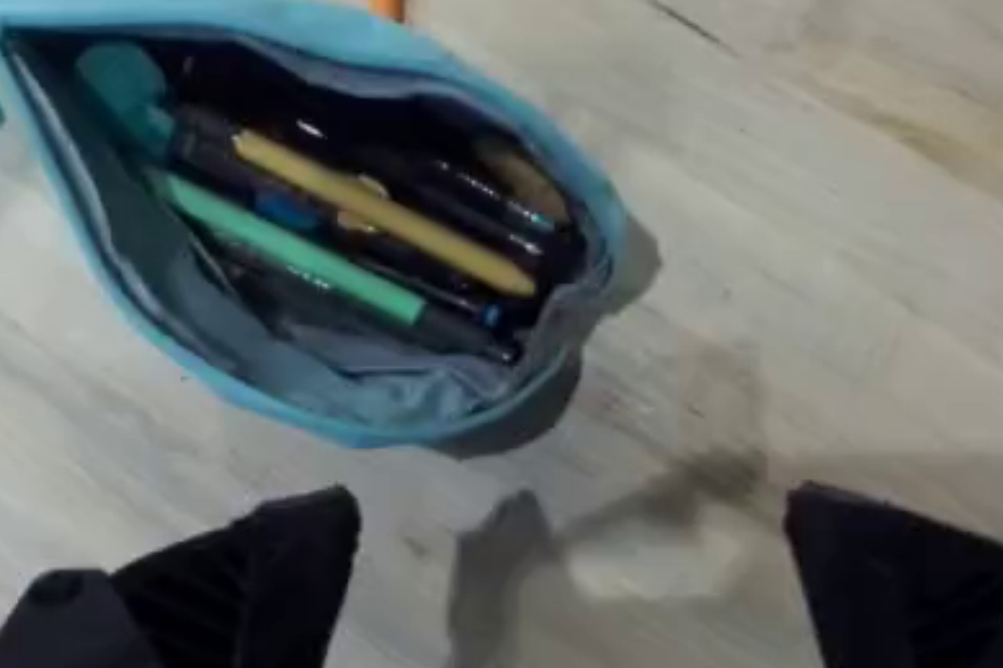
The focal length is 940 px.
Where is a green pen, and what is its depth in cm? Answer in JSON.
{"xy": [287, 248], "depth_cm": 31.4}
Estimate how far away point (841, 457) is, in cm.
32.5
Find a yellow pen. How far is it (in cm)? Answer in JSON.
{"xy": [375, 215], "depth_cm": 31.5}
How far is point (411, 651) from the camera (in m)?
0.34
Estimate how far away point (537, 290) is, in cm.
31.0
